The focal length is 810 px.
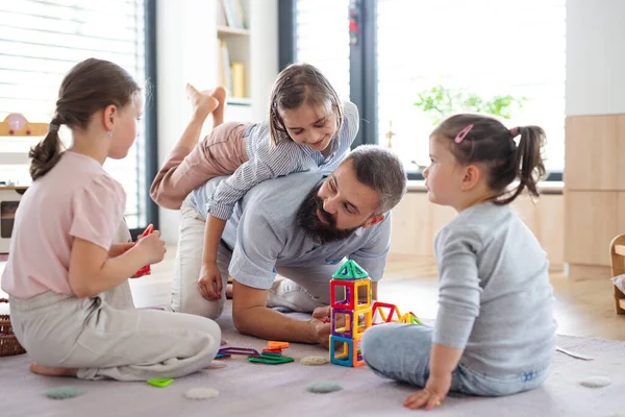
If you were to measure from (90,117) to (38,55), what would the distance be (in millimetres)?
2820

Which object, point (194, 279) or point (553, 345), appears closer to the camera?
point (553, 345)

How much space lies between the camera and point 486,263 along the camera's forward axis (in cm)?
149

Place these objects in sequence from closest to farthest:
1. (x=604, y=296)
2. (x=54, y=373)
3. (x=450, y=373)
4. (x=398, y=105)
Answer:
1. (x=450, y=373)
2. (x=54, y=373)
3. (x=604, y=296)
4. (x=398, y=105)

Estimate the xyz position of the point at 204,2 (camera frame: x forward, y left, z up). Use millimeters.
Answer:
(4551, 606, 1155)

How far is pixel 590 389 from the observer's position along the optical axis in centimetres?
167

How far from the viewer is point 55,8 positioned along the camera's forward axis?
4.32 metres

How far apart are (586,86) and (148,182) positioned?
8.35 ft

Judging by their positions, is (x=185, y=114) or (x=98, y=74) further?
(x=185, y=114)

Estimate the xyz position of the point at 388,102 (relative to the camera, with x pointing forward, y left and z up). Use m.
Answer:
(4.62, -0.43, 0.60)

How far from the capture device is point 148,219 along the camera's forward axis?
15.7 feet

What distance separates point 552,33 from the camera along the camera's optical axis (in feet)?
13.1

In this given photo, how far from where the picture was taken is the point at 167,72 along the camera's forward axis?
472 cm

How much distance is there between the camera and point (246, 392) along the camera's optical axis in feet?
5.40

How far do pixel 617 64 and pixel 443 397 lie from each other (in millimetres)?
2322

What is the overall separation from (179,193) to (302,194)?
77 cm

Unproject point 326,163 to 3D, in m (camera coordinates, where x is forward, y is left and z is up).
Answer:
(2.30, -0.04, 0.13)

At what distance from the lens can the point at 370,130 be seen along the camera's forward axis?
466 cm

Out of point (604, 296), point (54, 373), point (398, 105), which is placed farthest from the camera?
point (398, 105)

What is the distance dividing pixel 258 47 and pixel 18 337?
11.0 ft

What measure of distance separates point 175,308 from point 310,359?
2.36ft

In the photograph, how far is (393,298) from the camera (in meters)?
2.88

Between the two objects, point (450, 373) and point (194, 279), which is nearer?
point (450, 373)
